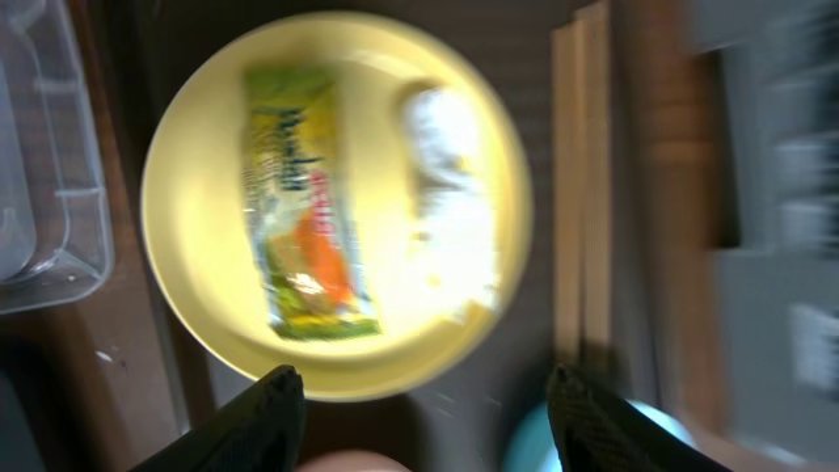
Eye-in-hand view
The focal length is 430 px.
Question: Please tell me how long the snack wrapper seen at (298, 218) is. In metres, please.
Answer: Roughly 0.129 metres

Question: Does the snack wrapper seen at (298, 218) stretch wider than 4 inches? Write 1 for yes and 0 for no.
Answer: 0

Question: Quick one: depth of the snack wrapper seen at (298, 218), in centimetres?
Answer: Roughly 20.2 centimetres

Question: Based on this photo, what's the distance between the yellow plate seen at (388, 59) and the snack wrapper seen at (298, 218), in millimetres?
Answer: Roughly 94 millimetres

